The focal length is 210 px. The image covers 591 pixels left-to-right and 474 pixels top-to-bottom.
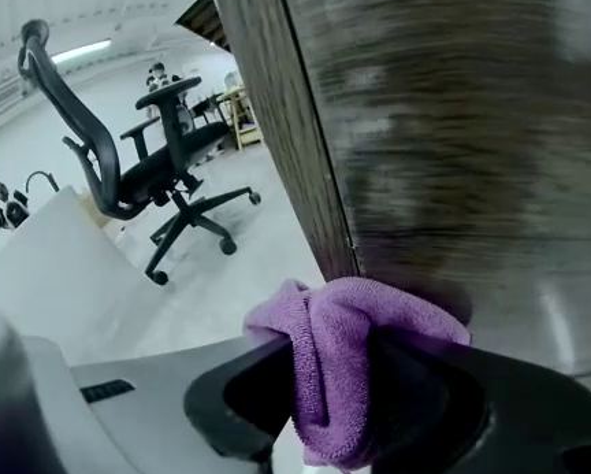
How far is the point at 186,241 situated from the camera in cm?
107.6

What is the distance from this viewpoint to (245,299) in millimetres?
624

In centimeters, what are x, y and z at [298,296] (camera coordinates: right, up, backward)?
(0.1, -3.0, -10.4)

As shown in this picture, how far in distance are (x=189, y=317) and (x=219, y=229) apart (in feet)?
1.136

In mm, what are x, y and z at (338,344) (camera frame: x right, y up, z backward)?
(18, -50, -88)

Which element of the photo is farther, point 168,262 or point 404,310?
point 168,262

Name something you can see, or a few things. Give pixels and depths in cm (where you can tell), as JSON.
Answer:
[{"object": "wood-grain cabinet door", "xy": [513, 81]}, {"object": "purple cloth", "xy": [335, 336], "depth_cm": 8.9}]

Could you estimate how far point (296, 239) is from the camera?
75.0 cm

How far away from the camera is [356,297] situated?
9.5 centimetres

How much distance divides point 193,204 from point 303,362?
40.97 inches

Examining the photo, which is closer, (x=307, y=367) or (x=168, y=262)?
(x=307, y=367)

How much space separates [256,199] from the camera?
3.617ft

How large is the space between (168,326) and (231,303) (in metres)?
0.270

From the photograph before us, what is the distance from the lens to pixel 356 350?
89mm

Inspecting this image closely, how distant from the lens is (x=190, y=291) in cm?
75.6

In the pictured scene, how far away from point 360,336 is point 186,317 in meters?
0.731

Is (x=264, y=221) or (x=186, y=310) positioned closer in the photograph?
(x=186, y=310)

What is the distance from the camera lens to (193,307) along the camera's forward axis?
684mm
